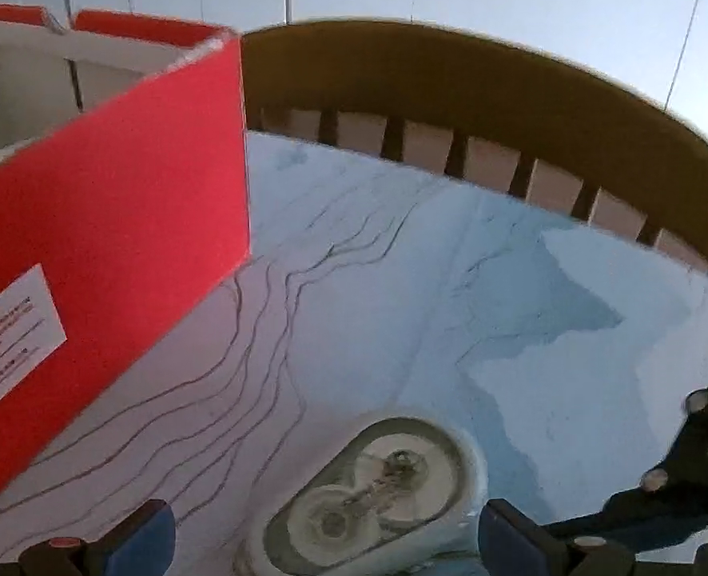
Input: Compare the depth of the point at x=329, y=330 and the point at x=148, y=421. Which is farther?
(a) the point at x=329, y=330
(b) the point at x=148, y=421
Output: a
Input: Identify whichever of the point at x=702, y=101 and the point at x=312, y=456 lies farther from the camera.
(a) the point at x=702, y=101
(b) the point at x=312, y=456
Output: a
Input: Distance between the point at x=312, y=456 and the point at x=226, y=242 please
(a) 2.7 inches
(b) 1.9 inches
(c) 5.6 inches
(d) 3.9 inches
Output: d
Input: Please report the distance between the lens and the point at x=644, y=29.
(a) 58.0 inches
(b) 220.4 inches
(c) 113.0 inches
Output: a
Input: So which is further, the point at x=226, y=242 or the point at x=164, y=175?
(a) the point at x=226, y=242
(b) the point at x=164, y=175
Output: a
